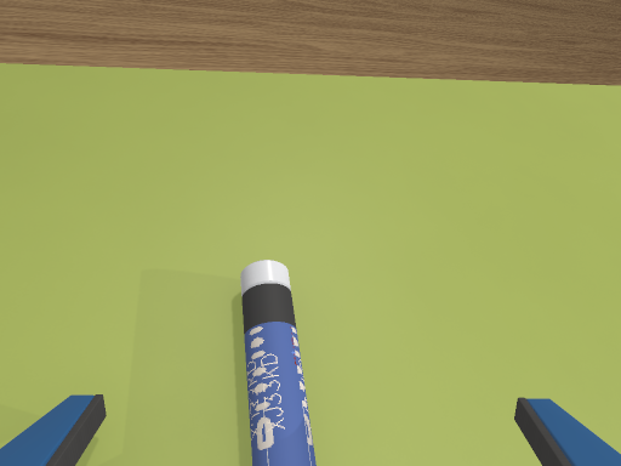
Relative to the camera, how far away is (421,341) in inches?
6.67

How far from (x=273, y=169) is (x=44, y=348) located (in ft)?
0.39

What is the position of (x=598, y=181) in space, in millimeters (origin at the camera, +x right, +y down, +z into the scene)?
(174, -31, 275)

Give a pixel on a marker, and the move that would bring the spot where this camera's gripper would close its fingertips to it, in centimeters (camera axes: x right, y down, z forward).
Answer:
(274, 369), offset (-1.0, -0.7, 0.9)

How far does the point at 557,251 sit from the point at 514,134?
9.8 cm

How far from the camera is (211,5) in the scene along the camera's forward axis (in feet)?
6.03

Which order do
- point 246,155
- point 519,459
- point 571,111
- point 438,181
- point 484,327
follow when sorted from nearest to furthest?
1. point 519,459
2. point 484,327
3. point 246,155
4. point 438,181
5. point 571,111

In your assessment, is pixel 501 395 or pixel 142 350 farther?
pixel 501 395

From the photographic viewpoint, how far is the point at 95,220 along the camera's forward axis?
17.0 cm

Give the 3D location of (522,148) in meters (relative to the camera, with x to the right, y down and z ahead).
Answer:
(0.130, -0.052, 0.279)

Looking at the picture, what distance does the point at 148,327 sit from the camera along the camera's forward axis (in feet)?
0.49

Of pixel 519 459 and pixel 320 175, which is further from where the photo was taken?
pixel 320 175

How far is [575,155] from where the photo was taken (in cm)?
28.9

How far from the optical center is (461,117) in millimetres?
287

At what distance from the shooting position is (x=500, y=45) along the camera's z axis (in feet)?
7.53

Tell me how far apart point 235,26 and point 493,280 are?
5.963 feet

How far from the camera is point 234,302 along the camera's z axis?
0.530 ft

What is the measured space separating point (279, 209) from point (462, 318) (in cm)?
8.8
